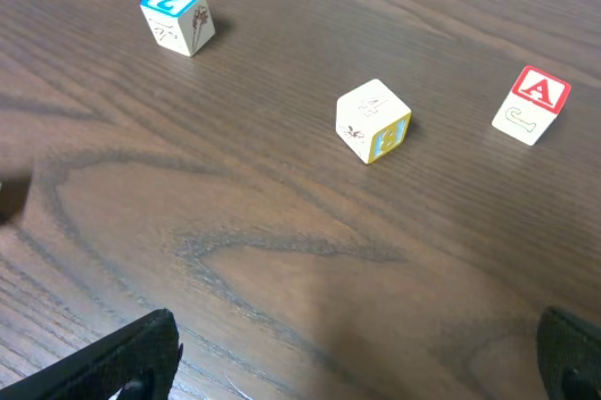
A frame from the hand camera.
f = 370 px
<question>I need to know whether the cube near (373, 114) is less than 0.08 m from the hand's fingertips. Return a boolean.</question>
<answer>false</answer>
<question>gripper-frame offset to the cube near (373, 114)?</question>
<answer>0.011 m right, 0.031 m up and 0.132 m forward</answer>
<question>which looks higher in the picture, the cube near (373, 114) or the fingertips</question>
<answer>the cube near (373, 114)</answer>
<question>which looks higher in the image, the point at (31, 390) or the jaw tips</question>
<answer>the jaw tips</answer>
